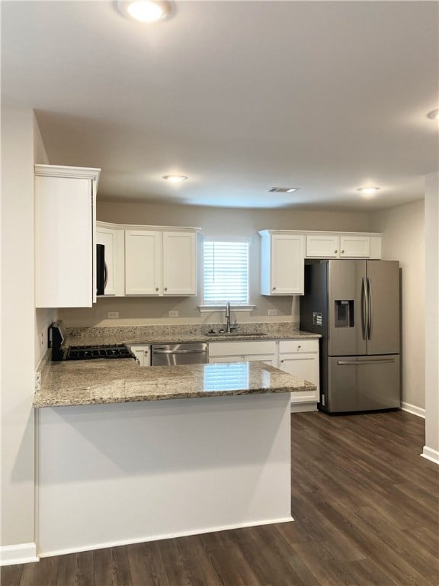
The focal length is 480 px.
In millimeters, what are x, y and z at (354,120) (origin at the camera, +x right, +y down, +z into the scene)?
(824, -1047, 2904)

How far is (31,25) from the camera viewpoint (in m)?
1.83

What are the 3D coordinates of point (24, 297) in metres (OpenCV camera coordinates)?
(-1.09, 0.03, 2.65)

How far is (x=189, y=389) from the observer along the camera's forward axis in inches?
104

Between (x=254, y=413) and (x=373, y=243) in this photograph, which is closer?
(x=254, y=413)

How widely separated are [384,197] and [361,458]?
9.44 feet

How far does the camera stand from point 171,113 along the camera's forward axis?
276 cm

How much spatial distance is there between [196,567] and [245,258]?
4237 millimetres

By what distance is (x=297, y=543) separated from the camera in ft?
9.15

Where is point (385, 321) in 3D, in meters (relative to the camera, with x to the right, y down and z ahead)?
(2.00, 0.35, 5.76)

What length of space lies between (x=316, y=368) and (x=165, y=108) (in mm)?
3984

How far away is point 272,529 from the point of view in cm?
296

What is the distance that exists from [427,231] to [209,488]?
290 centimetres

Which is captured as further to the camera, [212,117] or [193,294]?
[193,294]

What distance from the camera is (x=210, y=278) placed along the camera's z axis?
20.3 ft

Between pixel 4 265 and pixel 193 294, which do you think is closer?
pixel 4 265

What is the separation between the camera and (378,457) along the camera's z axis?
423 cm

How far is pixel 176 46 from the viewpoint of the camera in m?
1.99

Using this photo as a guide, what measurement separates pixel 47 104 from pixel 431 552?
3.30m

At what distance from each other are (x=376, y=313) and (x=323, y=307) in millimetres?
638

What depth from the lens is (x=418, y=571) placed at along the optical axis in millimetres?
2527
